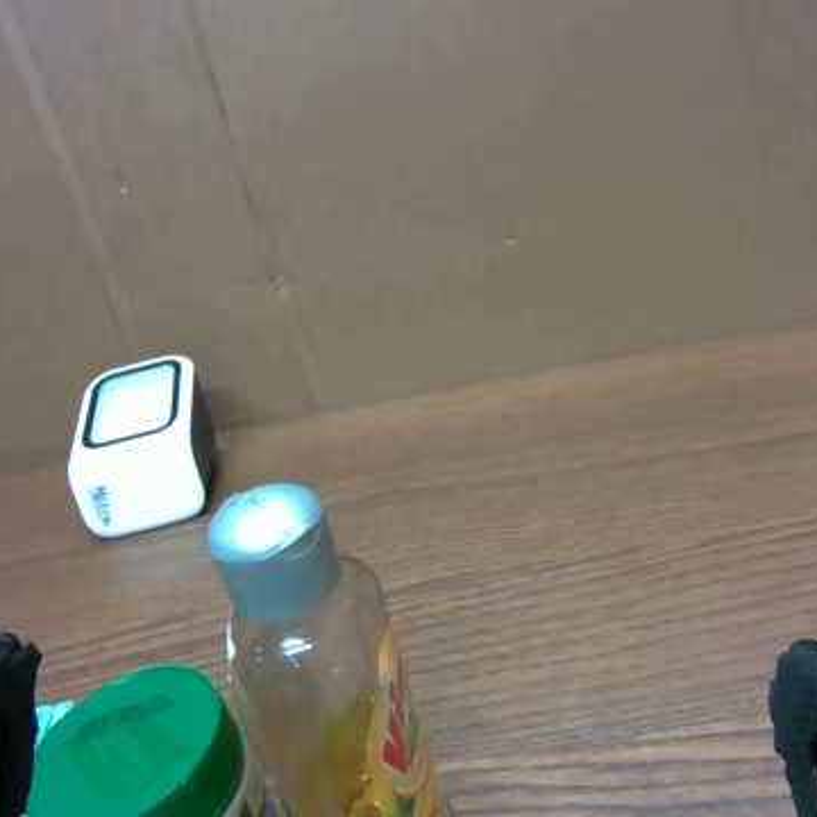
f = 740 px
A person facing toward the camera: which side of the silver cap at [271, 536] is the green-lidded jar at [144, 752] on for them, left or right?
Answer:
Right
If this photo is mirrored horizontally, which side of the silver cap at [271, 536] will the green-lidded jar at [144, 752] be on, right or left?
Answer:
Right
